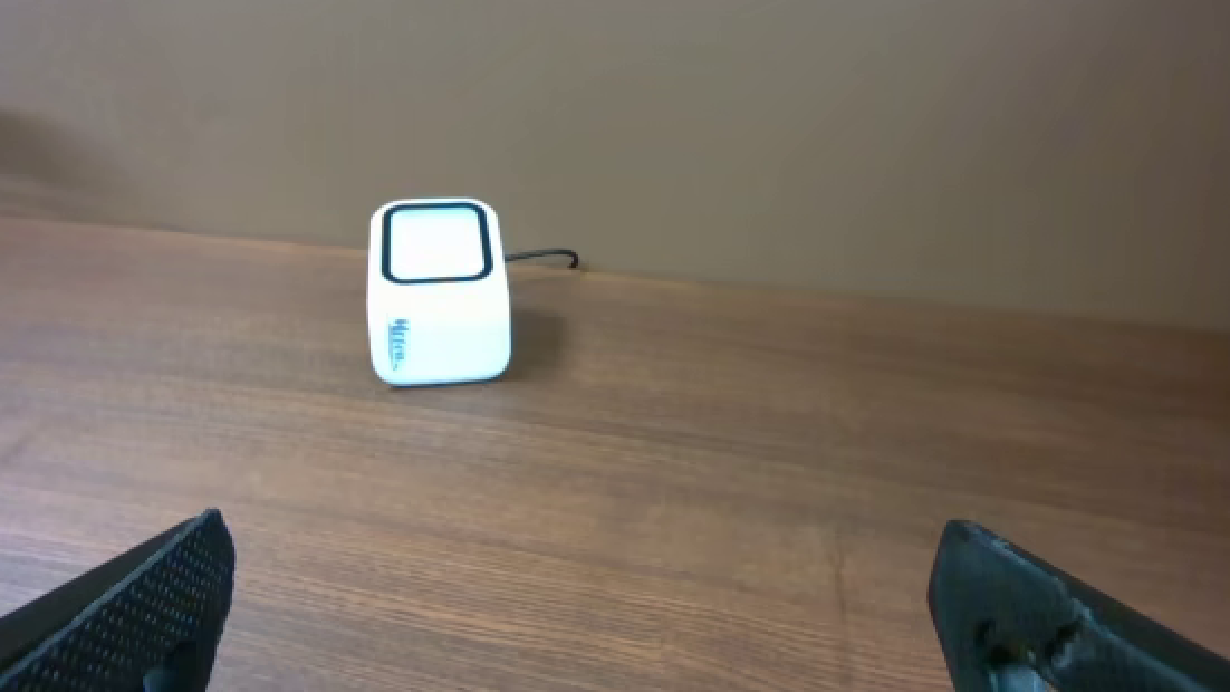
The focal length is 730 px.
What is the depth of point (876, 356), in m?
0.524
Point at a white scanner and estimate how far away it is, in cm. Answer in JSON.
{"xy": [438, 289], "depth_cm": 45.9}
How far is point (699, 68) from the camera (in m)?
0.557
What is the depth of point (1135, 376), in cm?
51.0
